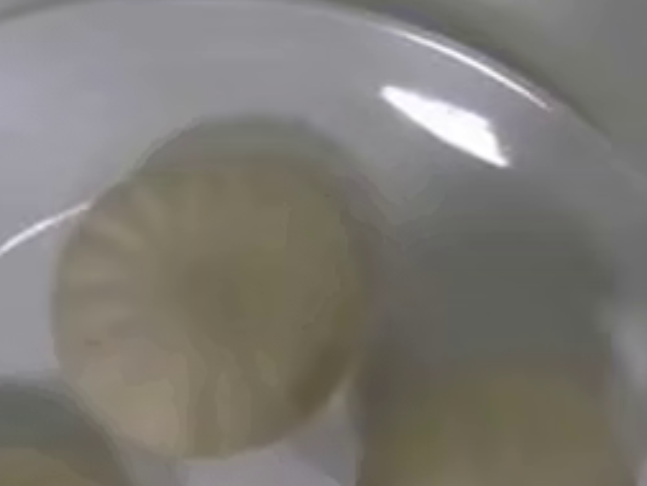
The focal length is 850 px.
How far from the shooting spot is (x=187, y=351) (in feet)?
0.69

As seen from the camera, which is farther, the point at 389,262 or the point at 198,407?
the point at 389,262

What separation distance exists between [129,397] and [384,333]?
7.1 cm

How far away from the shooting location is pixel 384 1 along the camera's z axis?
0.26 m

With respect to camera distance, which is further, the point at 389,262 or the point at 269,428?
the point at 389,262

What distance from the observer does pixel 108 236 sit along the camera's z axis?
22.1 centimetres

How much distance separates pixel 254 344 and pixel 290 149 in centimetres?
5.9

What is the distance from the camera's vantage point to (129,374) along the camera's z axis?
21.4 centimetres

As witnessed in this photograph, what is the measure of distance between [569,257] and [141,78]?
12.4 cm

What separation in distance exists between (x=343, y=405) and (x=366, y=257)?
0.04m

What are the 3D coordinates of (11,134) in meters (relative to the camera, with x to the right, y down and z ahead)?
(-0.080, -0.027, 0.239)

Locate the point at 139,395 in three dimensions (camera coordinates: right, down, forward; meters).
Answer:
(-0.044, 0.038, 0.214)

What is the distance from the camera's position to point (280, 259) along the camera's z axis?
0.21 metres

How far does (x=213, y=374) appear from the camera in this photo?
0.687 ft

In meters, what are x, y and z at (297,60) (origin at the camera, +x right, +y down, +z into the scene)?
(-0.006, -0.048, 0.235)

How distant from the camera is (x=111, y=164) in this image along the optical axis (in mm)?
243

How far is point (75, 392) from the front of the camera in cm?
22.5

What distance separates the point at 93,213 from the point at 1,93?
4.0cm

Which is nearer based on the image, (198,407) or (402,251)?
(198,407)

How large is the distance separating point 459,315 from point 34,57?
0.428 ft

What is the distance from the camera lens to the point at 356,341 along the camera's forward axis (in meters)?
0.23
